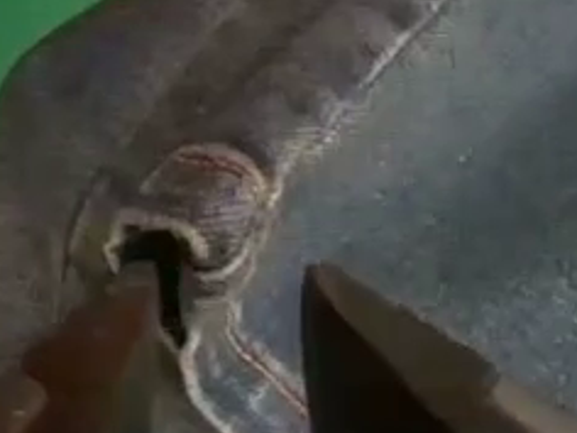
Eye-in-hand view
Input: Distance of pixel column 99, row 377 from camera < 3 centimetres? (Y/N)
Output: N
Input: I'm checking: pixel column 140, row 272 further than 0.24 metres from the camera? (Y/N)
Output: N
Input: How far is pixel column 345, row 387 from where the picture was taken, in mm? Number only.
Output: 86
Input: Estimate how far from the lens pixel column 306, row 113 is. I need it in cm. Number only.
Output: 14.9
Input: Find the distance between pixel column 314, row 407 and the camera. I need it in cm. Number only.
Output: 9.8
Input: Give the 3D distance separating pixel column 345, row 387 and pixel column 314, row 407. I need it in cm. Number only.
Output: 1.4
